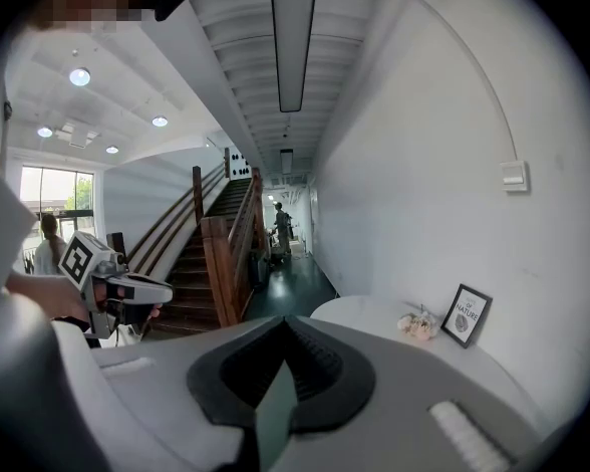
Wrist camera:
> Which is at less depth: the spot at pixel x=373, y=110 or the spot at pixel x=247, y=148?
The spot at pixel x=373, y=110
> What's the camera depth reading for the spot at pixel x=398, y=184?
0.83 m
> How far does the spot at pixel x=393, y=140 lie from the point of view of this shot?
0.79 m
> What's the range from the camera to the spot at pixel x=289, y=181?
4.84 m
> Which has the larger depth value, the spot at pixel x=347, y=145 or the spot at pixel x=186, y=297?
The spot at pixel x=186, y=297
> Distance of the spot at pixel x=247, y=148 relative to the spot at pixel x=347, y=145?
1.61 m
